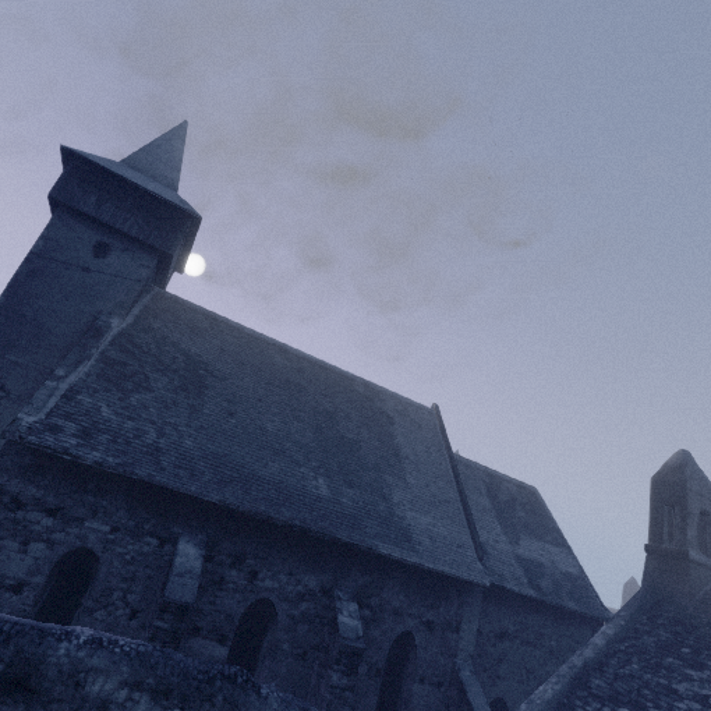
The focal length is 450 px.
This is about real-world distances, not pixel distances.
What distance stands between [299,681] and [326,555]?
2.92 meters

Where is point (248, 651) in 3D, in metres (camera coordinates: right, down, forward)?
(-2.65, 7.32, 10.72)

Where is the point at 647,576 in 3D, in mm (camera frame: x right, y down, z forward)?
(9181, 7012, 14454)

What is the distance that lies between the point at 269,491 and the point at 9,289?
9169mm

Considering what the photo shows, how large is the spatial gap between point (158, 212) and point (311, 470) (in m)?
9.68

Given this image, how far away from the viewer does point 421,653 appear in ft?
40.7

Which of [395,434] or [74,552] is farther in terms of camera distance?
[395,434]

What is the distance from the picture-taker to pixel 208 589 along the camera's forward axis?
1030 cm

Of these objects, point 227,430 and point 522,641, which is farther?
point 522,641

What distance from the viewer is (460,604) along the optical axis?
13.4 metres

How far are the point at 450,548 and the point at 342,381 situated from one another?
23.3ft

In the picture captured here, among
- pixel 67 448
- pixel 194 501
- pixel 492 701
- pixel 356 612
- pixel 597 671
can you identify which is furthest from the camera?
pixel 492 701

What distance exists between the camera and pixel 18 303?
11992 millimetres

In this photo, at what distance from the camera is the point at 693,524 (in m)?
14.4

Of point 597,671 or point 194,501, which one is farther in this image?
point 597,671

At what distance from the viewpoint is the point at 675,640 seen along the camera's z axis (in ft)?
40.1

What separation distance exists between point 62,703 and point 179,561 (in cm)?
420

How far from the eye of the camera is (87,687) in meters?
5.58

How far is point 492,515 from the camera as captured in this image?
56.6 feet

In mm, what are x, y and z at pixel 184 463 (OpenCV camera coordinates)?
(-4284, 2715, 10869)

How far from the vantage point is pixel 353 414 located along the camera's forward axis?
16334 millimetres

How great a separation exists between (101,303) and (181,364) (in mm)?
2971

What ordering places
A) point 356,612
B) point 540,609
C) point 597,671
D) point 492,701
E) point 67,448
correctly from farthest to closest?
point 540,609 > point 492,701 > point 597,671 > point 356,612 > point 67,448
